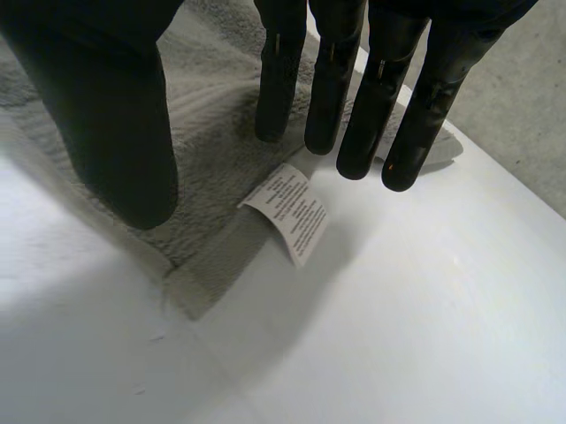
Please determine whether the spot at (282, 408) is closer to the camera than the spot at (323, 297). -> Yep
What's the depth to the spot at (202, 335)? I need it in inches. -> 4.8
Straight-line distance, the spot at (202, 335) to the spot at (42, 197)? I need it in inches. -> 3.0
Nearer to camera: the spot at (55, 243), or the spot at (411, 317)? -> spot at (55, 243)
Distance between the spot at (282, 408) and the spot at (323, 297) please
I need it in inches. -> 2.1
